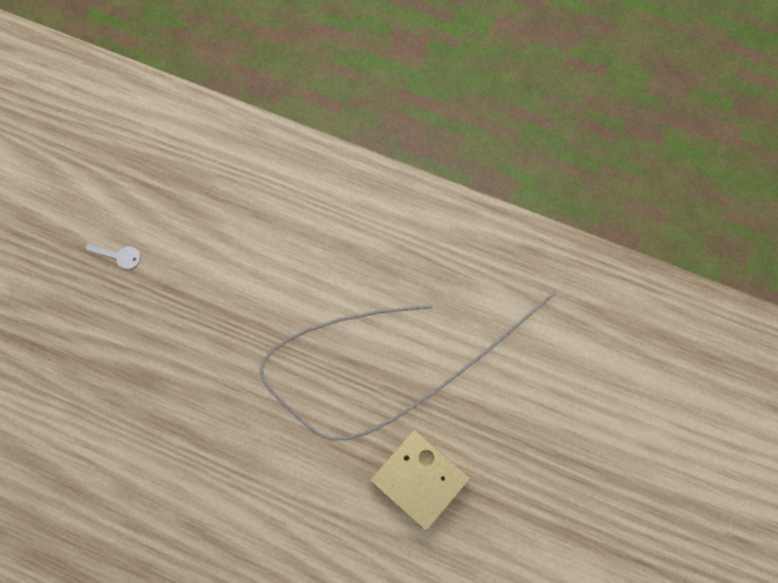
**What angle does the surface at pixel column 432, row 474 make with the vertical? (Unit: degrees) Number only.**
90

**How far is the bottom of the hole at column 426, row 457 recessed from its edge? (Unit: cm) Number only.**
1.6

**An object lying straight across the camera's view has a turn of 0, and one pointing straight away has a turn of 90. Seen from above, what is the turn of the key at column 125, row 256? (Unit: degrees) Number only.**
25

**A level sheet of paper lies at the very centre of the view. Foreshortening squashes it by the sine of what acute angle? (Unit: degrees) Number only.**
74

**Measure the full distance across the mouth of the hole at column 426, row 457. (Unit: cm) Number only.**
1.4

